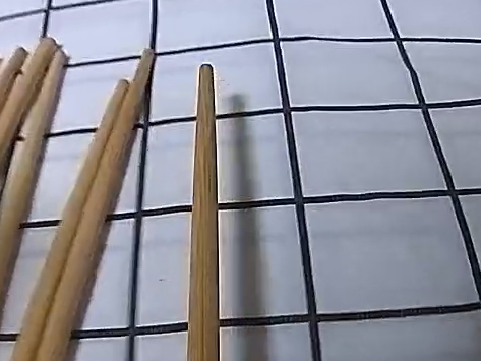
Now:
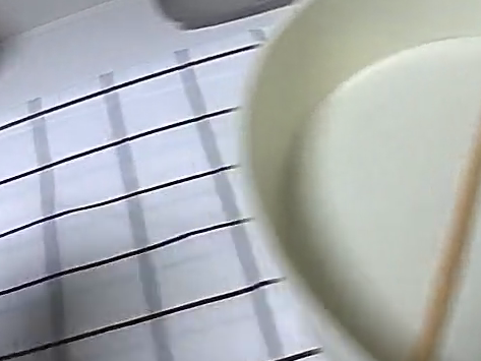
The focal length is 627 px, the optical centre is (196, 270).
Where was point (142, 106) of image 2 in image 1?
out of view
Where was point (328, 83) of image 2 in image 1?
out of view
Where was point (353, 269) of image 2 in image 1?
out of view
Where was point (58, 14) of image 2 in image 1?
out of view
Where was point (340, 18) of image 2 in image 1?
out of view
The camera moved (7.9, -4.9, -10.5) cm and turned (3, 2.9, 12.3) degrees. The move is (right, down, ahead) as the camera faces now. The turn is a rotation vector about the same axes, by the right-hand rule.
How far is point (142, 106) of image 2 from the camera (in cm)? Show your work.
Match in image 1: out of view, so can't triangulate
Estimated depth ≈ 35.6 cm
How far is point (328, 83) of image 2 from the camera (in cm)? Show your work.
Match in image 1: out of view, so can't triangulate
Estimated depth ≈ 30.6 cm
